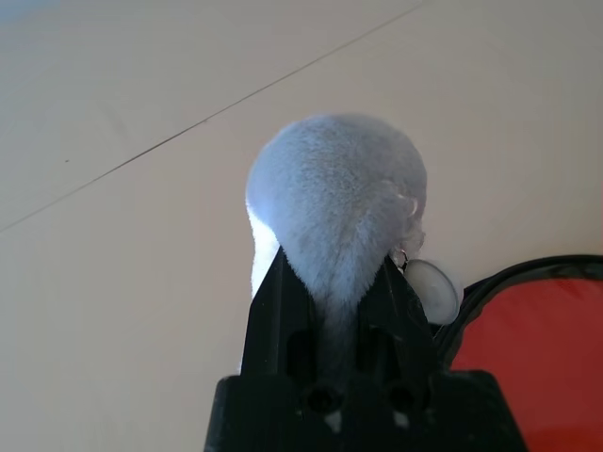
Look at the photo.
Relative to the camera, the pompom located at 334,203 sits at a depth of 9.8 centimetres.
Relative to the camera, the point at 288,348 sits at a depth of 7.5 centimetres.
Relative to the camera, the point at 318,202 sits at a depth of 9.8 centimetres.
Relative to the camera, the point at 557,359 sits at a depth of 16.9 centimetres.
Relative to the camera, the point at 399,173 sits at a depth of 11.2 centimetres.
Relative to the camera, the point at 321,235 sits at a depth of 9.5 centimetres.
